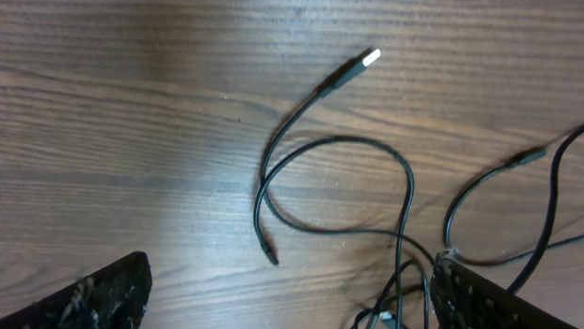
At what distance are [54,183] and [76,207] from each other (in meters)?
0.02

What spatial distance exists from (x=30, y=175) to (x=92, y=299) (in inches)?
8.04

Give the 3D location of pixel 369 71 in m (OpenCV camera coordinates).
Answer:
(0.057, -0.068, 0.220)

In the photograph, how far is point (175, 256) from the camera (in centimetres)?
26.8

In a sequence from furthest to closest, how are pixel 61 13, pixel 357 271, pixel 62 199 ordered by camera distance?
pixel 357 271 → pixel 62 199 → pixel 61 13

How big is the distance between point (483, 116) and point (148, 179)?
277mm

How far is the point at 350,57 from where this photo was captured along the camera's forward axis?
213mm

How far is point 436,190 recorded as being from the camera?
28.0 centimetres

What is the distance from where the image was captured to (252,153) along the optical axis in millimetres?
235

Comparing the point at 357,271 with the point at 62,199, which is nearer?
the point at 62,199

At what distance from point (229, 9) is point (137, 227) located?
182mm

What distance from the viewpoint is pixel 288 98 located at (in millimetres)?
220

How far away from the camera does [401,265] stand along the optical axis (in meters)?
0.32

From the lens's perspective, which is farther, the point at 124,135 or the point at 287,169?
the point at 287,169

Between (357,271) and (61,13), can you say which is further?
(357,271)

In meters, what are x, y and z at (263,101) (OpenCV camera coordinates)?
(-0.021, -0.045, 0.218)

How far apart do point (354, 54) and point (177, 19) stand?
0.12 m

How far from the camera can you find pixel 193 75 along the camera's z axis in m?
0.20

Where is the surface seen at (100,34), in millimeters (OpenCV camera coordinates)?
(-116, -79, 183)

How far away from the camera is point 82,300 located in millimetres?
66

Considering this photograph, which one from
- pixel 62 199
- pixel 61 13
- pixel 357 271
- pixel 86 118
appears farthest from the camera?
pixel 357 271

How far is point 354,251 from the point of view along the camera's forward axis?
0.30 m
